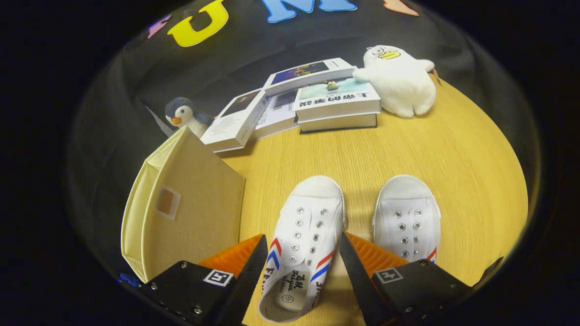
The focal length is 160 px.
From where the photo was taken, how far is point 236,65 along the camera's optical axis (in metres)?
0.57

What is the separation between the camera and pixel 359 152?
0.873 ft

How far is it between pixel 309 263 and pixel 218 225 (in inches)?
6.03

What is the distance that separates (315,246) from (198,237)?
0.15 meters

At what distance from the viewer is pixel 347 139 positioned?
11.70 inches

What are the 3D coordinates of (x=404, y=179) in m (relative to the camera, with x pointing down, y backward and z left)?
(0.021, -0.160, -0.139)

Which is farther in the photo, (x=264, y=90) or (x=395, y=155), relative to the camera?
(x=264, y=90)

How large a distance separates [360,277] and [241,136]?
0.36m

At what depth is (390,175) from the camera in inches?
8.39

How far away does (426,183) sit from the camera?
17.6 cm

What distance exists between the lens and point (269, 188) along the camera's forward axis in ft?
0.97

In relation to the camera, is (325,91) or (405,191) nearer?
(405,191)

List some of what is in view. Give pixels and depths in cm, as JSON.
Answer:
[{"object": "wooden table", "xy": [426, 153], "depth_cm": 20.5}]

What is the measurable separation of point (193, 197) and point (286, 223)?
13.2 centimetres

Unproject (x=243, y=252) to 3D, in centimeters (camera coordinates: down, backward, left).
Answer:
(7.7, -10.1, 3.7)

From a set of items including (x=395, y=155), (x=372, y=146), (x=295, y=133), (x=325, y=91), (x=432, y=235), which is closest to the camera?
(x=432, y=235)

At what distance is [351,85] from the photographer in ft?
0.98

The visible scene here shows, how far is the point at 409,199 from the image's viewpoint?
0.14 m
